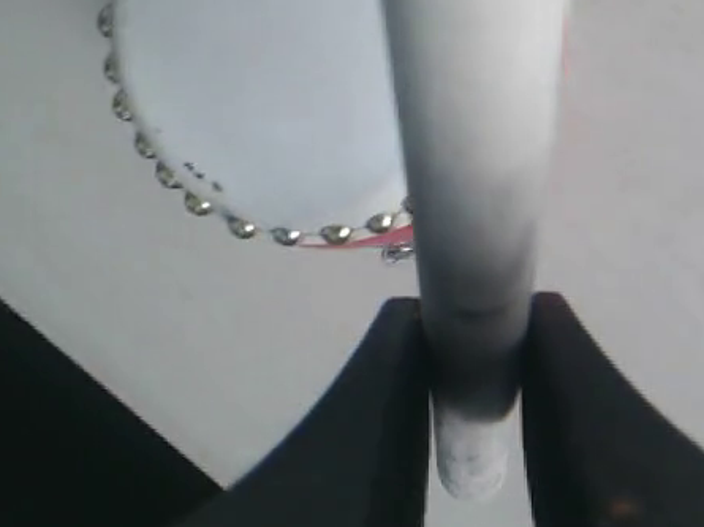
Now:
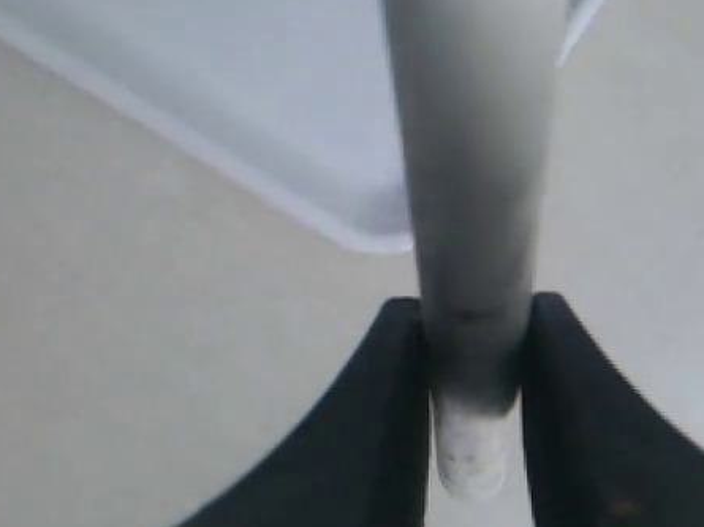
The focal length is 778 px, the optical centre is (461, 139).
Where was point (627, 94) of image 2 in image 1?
out of view
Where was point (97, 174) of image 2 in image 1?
out of view
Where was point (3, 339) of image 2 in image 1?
out of view
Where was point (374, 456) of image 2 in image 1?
on the gripper
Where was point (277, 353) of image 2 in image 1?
out of view
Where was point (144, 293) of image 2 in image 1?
out of view
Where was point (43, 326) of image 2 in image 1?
out of view
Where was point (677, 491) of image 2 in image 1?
on the gripper
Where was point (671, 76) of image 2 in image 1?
out of view
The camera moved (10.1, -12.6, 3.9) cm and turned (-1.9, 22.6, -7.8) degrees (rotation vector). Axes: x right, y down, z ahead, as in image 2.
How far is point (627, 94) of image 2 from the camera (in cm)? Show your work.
Same point in image 1: out of view, so can't triangulate
Depth by eye: about 27.4 cm
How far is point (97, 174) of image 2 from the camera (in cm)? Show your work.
Same point in image 1: out of view, so can't triangulate
Depth by eye: about 25.0 cm
